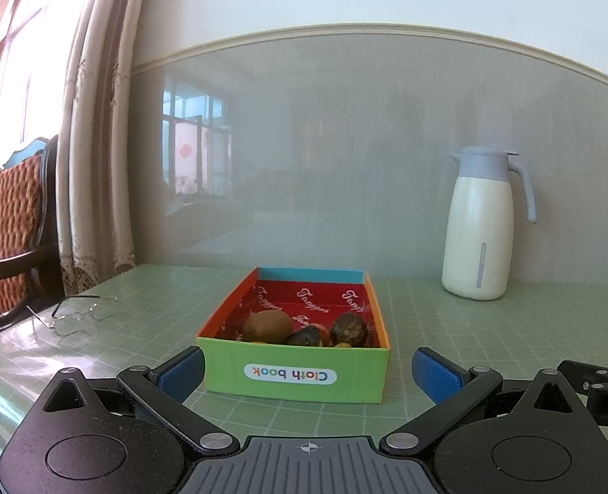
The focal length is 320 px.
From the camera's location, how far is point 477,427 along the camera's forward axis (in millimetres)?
56

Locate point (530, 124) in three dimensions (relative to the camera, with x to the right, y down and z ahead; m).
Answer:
(0.480, -0.275, 0.513)

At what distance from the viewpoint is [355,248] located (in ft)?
2.11

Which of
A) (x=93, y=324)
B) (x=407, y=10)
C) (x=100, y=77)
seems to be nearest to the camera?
(x=93, y=324)

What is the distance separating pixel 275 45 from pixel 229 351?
64.6 cm

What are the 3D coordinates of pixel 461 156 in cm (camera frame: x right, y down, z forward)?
(27.5, -16.5, 49.3)

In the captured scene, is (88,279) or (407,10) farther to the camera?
(88,279)

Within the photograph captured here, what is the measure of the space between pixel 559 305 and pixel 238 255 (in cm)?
67.9

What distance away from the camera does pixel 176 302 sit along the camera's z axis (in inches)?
18.77

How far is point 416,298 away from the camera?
513 millimetres

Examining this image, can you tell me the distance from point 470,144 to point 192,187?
0.62 metres

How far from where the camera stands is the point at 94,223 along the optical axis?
0.66 m

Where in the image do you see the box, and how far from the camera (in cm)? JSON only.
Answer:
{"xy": [295, 373], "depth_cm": 24.6}

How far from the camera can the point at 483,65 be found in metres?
0.51

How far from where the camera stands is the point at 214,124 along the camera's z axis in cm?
66.4

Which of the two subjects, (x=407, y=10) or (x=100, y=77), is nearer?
(x=407, y=10)

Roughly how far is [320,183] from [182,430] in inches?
23.87

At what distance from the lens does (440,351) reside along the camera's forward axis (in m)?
0.33
